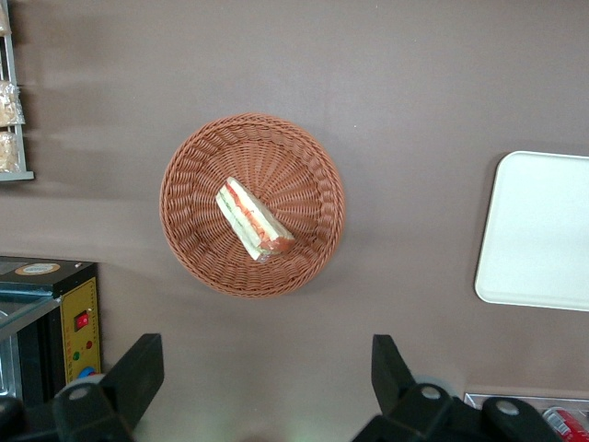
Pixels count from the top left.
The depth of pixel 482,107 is 576 mm.
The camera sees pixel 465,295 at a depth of 638 mm.
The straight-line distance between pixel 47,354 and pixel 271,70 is 561 mm.
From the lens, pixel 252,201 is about 539 mm away.
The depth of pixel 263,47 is 567 mm.
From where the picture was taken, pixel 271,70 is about 573 mm away.
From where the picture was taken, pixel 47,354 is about 539 mm away.
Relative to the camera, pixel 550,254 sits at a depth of 617 mm.
